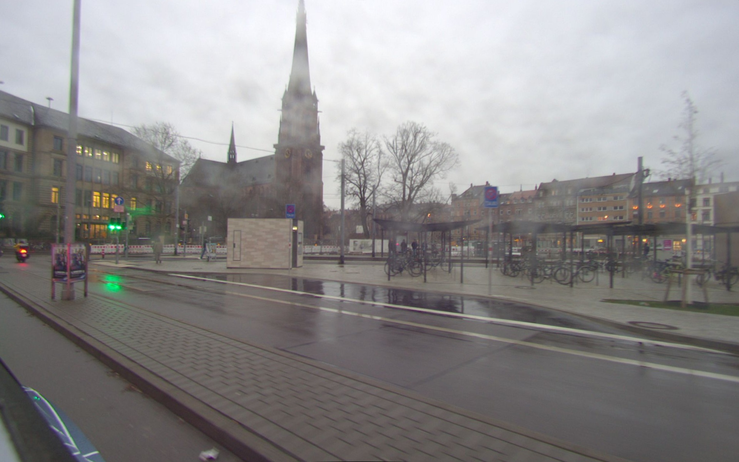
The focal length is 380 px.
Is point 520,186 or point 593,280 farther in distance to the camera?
point 593,280

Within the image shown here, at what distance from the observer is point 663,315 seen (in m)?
8.30

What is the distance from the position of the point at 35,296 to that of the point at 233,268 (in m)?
12.2

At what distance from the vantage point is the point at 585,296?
1263 centimetres

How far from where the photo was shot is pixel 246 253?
2158 cm

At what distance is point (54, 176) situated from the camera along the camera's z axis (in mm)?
63763

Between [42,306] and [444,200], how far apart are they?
2295 inches

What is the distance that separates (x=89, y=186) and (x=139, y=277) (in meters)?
67.2

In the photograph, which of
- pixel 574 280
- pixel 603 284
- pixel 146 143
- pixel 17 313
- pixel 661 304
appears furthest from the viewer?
pixel 146 143

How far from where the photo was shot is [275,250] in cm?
2143

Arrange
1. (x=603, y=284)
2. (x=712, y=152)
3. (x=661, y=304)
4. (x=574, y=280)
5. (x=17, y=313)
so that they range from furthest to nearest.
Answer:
(x=603, y=284) > (x=574, y=280) > (x=661, y=304) > (x=712, y=152) > (x=17, y=313)

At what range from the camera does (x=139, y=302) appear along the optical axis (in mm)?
9353

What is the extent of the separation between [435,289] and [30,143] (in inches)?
2998

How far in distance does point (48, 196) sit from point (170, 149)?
71.3 ft

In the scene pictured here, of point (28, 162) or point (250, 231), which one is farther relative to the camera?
point (28, 162)

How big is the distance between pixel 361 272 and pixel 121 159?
74.6 meters

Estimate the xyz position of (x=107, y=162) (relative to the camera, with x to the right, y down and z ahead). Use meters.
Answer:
(-49.05, -12.55, 73.68)

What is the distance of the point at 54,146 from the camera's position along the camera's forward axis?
6393cm

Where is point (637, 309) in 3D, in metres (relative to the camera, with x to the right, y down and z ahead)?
(6.78, 1.91, 9.49)

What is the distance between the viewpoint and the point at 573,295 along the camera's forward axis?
42.7ft

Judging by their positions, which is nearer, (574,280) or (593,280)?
(574,280)

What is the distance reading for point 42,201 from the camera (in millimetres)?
62172

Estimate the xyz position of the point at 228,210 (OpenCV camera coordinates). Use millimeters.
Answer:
(-25873, -3595, 73549)
